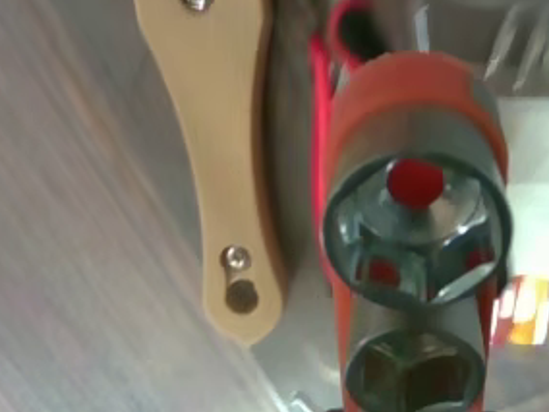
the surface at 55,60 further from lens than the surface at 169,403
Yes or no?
No
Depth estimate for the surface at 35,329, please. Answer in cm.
23.9
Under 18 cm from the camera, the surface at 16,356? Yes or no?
No
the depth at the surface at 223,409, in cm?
23.6
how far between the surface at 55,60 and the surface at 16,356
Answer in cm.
10.7
